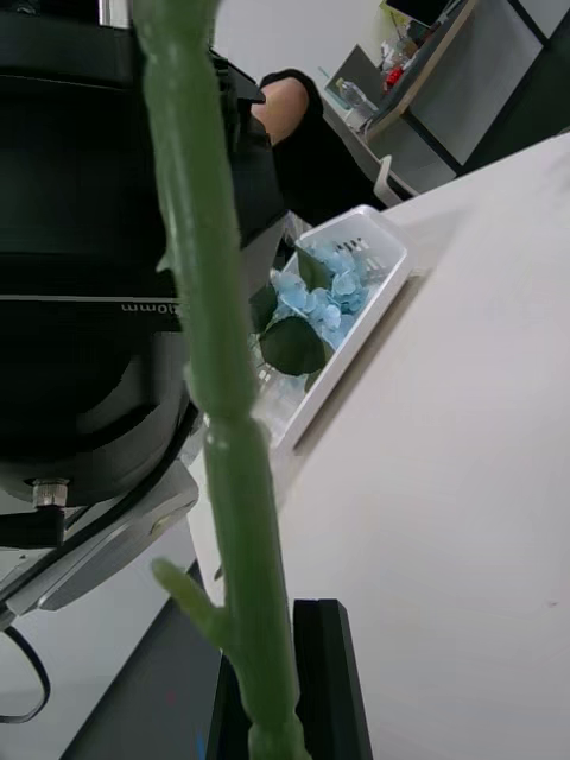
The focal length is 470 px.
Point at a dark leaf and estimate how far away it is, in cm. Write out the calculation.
Pixel: (296, 347)
Endpoints: (280, 321), (303, 373)
Span in pixels = sqrt((303 - 280)^2 + (373 - 321)^2) = 57 px
Real span ≈ 8.4 cm
Distance = focal length * real span / span in pixels = 470 * 8.4 / 57 = 69.3 cm
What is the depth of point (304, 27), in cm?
222.4
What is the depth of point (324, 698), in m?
0.082
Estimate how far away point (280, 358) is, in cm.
68.6
